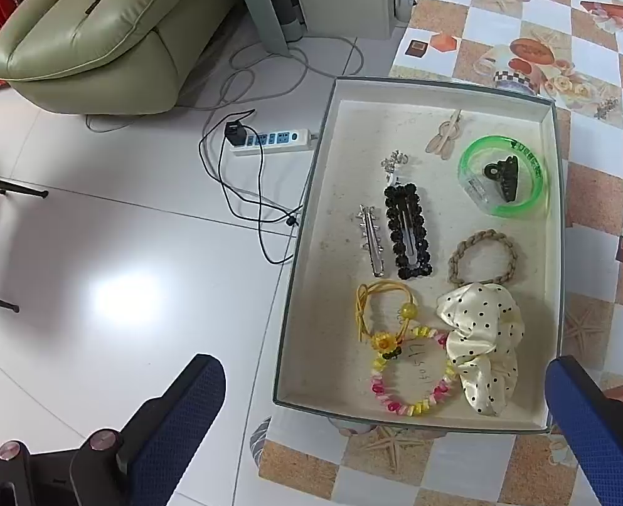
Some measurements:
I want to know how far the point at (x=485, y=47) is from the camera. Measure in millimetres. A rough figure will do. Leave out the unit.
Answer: 353
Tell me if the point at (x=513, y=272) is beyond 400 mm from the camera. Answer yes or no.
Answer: No.
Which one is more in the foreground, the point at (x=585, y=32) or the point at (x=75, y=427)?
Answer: point at (x=585, y=32)
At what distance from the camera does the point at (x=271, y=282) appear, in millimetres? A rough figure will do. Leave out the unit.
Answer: 945
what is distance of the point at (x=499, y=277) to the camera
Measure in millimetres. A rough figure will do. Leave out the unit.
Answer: 282
